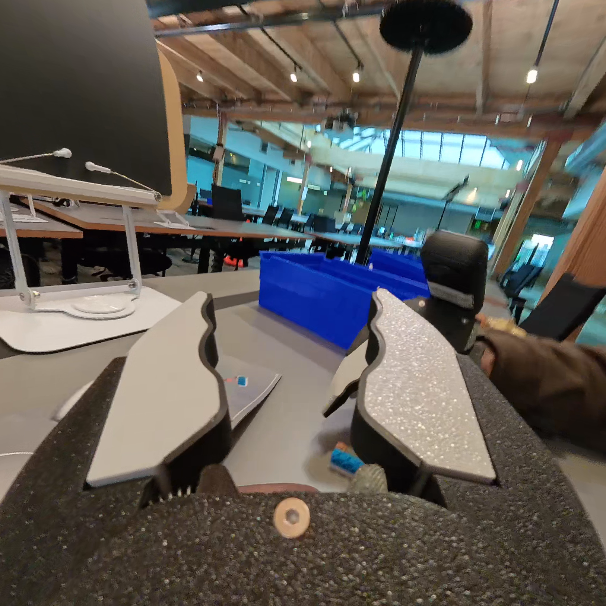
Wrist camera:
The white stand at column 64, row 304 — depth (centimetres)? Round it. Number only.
39
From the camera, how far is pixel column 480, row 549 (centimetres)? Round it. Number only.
5
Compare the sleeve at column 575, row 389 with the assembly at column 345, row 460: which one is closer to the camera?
assembly
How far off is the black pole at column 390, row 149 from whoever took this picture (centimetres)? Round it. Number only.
155
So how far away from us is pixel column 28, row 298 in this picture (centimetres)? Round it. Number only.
35
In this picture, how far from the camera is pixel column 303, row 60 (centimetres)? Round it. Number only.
465
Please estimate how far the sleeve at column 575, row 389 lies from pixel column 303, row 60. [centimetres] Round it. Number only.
570
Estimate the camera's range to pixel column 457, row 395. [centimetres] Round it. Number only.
8
